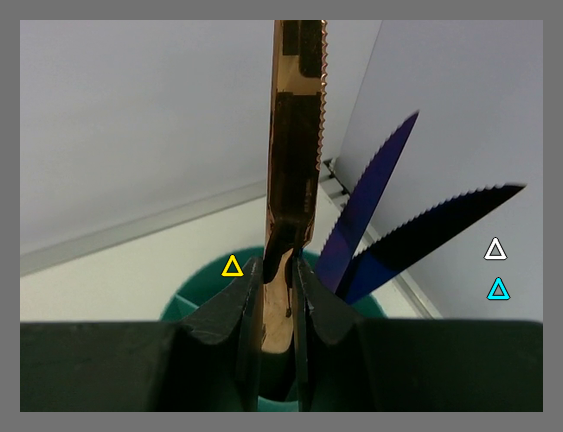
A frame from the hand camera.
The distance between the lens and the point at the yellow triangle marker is 24.2 cm.
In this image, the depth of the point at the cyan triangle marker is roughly 30.0 cm.
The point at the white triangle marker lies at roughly 29.2 cm from the camera.
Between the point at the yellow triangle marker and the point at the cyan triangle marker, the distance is 23.6 cm.
